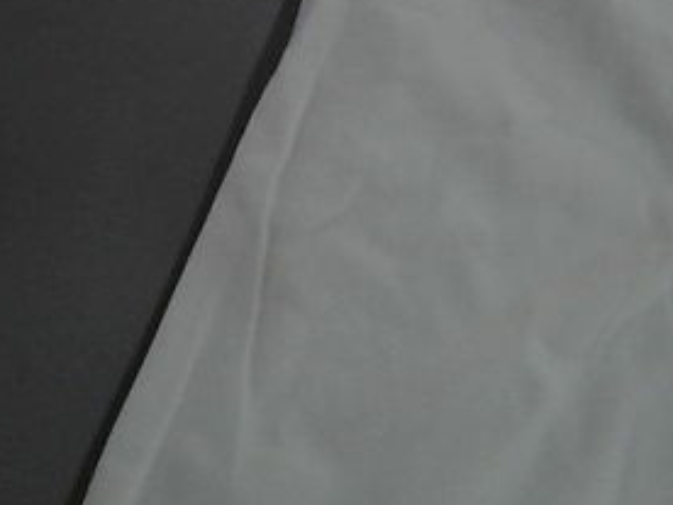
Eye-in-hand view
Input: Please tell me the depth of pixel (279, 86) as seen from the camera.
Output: Approximately 24.1 centimetres
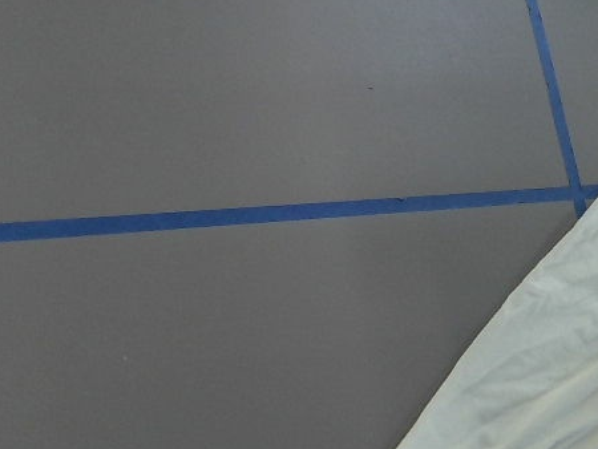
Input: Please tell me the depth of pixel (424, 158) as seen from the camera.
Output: Approximately 39.6 centimetres
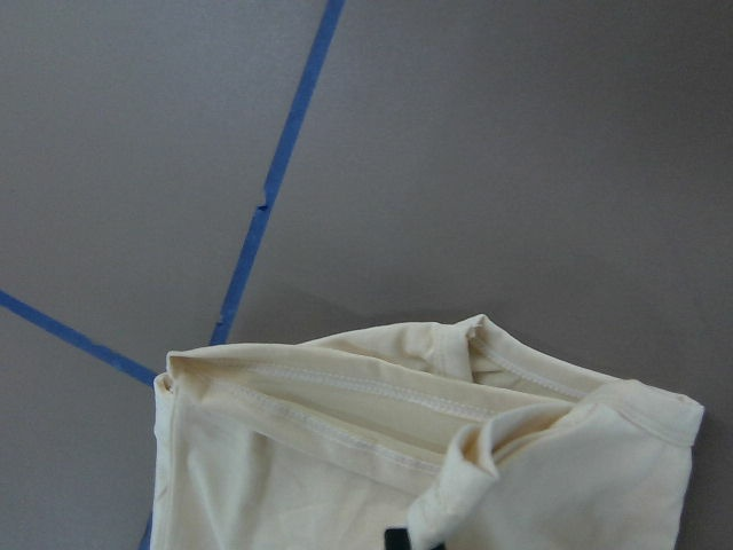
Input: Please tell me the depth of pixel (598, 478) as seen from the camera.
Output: Approximately 22.2 centimetres
